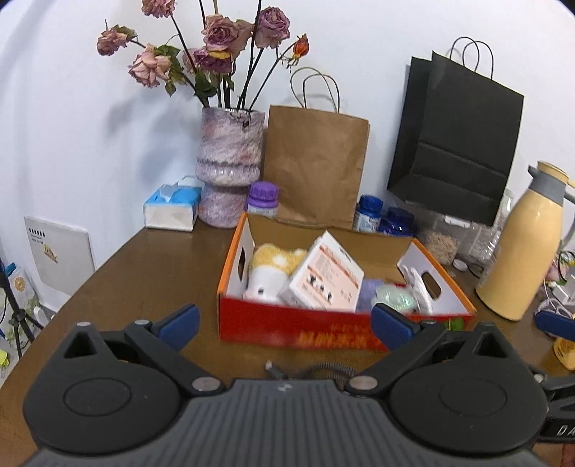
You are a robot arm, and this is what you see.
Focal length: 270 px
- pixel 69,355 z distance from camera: 2.5 in
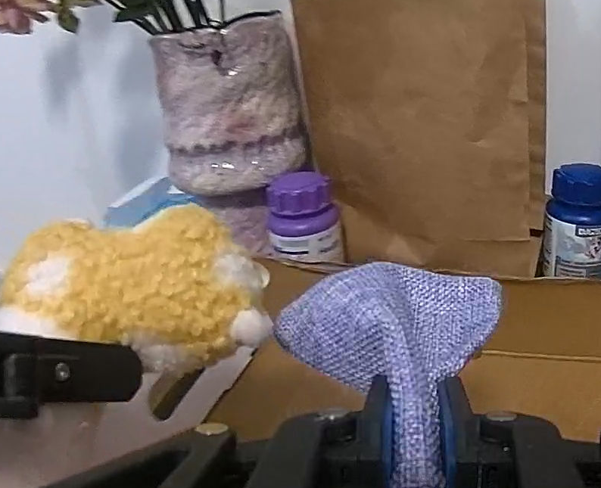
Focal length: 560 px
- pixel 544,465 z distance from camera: 2.9 in
